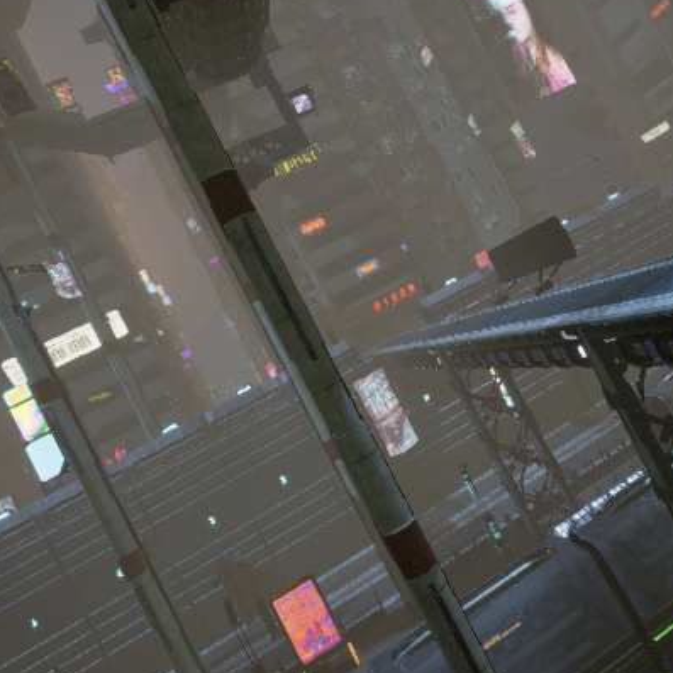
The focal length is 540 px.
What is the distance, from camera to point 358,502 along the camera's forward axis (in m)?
27.9

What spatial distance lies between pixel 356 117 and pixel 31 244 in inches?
1318

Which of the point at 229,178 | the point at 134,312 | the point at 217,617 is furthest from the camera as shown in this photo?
the point at 134,312

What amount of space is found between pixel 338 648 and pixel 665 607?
16.2 meters

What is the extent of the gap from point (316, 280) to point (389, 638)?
1311 inches

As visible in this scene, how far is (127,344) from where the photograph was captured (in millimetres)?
51735

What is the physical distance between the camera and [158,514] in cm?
3880

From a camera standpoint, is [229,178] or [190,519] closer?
[229,178]

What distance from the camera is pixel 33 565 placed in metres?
37.8

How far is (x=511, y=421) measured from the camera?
42225 mm

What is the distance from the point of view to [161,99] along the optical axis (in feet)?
40.7

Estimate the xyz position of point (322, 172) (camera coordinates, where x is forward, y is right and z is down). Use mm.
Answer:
(51802, -1165, -16017)

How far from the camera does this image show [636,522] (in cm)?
1957

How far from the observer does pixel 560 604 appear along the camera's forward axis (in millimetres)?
17862

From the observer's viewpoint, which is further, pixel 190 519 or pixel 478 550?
pixel 190 519

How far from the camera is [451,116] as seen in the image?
5661cm

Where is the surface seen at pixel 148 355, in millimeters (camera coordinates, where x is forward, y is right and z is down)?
(50567, -16804, 1522)

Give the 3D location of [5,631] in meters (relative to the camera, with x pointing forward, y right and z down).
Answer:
(37.54, -20.94, 18.71)

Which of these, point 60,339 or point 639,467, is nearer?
point 639,467

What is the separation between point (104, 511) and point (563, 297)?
2230cm

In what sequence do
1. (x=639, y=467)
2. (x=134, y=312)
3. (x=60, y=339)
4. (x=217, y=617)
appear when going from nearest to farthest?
(x=639, y=467) < (x=217, y=617) < (x=60, y=339) < (x=134, y=312)

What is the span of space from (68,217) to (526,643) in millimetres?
49174

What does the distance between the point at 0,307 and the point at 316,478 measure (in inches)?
910
